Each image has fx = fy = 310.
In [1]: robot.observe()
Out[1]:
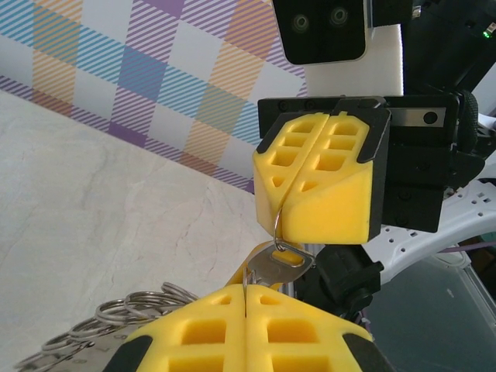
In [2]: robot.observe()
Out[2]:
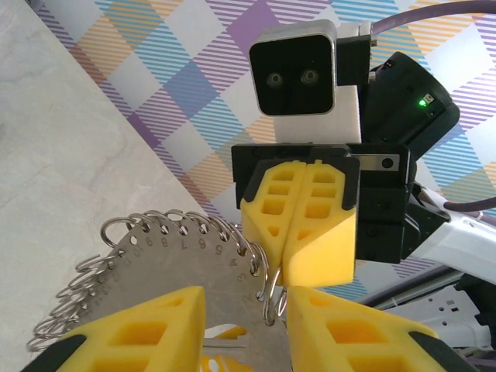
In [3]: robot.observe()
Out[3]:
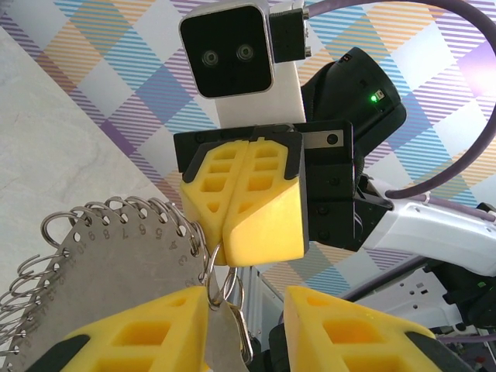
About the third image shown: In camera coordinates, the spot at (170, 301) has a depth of 8.0 centimetres.
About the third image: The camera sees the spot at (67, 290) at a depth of 13.5 centimetres.
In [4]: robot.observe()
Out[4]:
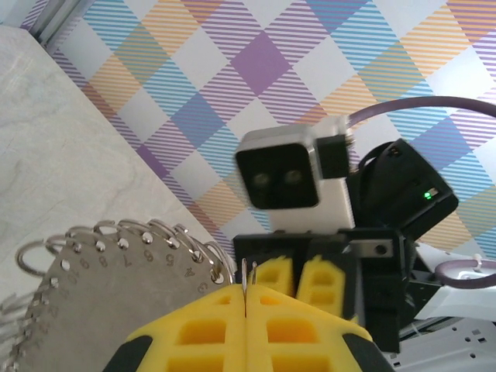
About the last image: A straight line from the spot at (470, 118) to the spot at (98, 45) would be 75.8 centimetres long.
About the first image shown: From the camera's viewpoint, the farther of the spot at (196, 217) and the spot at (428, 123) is the spot at (196, 217).
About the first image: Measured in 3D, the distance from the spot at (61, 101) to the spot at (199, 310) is 75.2 centimetres.
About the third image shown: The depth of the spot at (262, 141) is 14.7 centimetres.
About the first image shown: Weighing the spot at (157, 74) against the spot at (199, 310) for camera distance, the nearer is the spot at (199, 310).
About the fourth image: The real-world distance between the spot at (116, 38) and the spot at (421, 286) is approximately 67.7 centimetres.
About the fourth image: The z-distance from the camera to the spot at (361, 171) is 24.5 centimetres.
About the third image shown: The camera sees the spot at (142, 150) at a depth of 68.3 centimetres.
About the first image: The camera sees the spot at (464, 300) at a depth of 70.7 centimetres.
